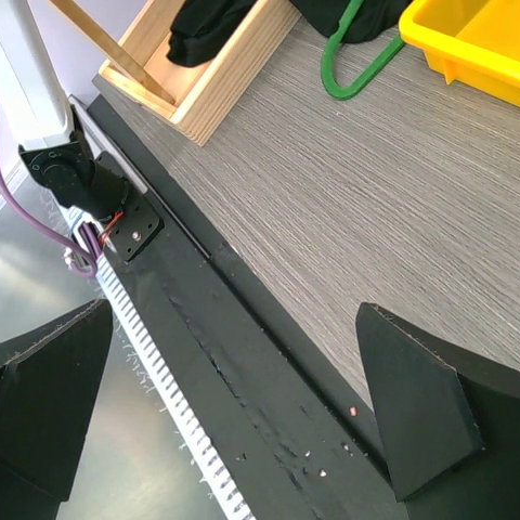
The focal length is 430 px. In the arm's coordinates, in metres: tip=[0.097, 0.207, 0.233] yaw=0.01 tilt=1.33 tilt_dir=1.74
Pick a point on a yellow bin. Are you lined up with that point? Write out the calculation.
Yellow bin: pixel (456, 46)
Spot straight below the gripper: (391, 382)
Offset right in the image ≈ 0.095 m
Offset up in the image ≈ 0.233 m
Image right, in the arm's axes = (cos(yaw), sin(yaw)) = (cos(0.01), sin(0.01)) = (1.000, 0.010)
Image up, in the arm's axes = (-sin(yaw), cos(yaw)) = (-0.010, 1.000)
Move = offset right × image right + offset up × image up = 0.095 × (1.000, 0.010) + 0.233 × (-0.010, 1.000) = (0.093, 0.234) m
Target = tip + move = (0.097, 0.207) + (0.093, 0.234) = (0.190, 0.441) m
Distance to move = √(0.093² + 0.234²) = 0.252 m
Lined up (within 0.02 m)? 0.252 ≥ 0.02, so no
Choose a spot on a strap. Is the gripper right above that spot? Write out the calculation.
Strap: pixel (340, 92)
Spot straight below the gripper: (391, 382)
Offset right in the image ≈ -0.010 m
Offset up in the image ≈ 0.287 m
Image right, in the arm's axes = (cos(yaw), sin(yaw)) = (cos(0.01), sin(0.01)) = (1.000, 0.010)
Image up, in the arm's axes = (-sin(yaw), cos(yaw)) = (-0.010, 1.000)
Move = offset right × image right + offset up × image up = -0.010 × (1.000, 0.010) + 0.287 × (-0.010, 1.000) = (-0.013, 0.287) m
Target = tip + move = (0.097, 0.207) + (-0.013, 0.287) = (0.084, 0.494) m
Distance to move = √((-0.013)² + 0.287²) = 0.287 m
Lined up (within 0.02 m)? 0.287 ≥ 0.02, so no
